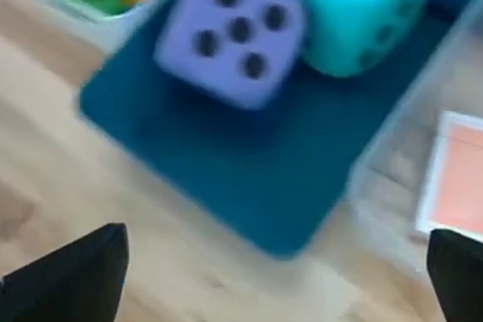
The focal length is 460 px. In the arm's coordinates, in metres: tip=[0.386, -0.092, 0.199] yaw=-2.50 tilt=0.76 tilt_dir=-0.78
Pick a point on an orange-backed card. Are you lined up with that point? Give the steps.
Orange-backed card: at (478, 202)
Where the gripper would land if lowered vertically: (300, 316)
Gap right in the image: about 0.118 m
Gap up in the image: about 0.068 m
Image right, in the arm's axes = (cos(yaw), sin(yaw)) = (cos(-2.50), sin(-2.50)) = (-0.801, -0.598)
Image up, in the arm's axes = (-sin(yaw), cos(yaw)) = (0.598, -0.801)
Move = gap right * image right + gap up * image up = 0.118 * (-0.801, -0.598) + 0.068 * (0.598, -0.801) = (-0.054, -0.125) m
New position = tip + move = (0.386, -0.092) + (-0.054, -0.125) = (0.332, -0.217) m
Length of the move = sqrt((-0.054)^2 + (-0.125)^2) = 0.136 m
Lined up (within 0.02 m)? 0.136 >= 0.02, so no
